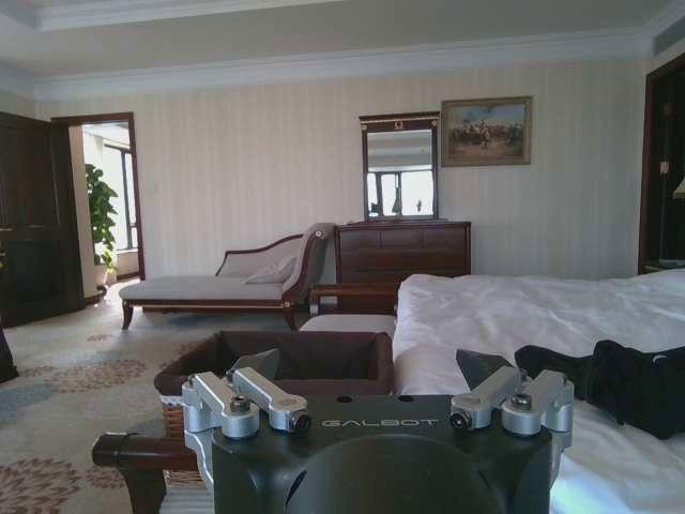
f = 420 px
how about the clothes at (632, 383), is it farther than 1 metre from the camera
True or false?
false
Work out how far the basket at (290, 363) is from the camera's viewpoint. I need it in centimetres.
95.4 centimetres from the camera.
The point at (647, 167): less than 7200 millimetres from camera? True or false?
true
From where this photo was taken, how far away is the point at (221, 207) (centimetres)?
The depth is 394.8 centimetres.
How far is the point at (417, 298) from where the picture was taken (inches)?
Depth: 58.2 inches.
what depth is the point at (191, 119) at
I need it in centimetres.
That's 390.5 centimetres.
